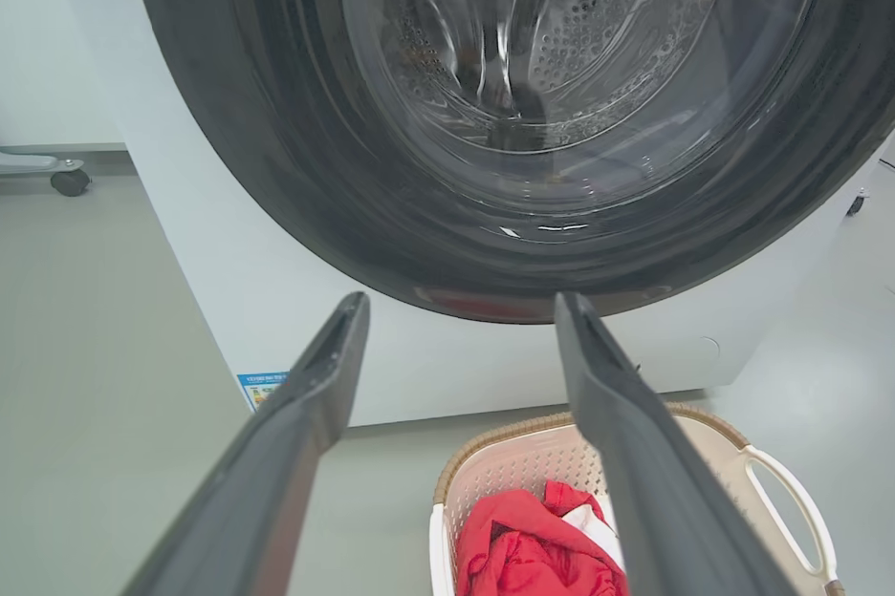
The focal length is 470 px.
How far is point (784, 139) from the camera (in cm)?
34.3
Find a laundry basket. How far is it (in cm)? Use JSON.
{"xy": [536, 451], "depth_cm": 45.1}
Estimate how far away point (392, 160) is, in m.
0.342
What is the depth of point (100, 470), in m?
0.497
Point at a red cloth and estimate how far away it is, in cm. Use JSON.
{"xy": [536, 570], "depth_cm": 35.3}
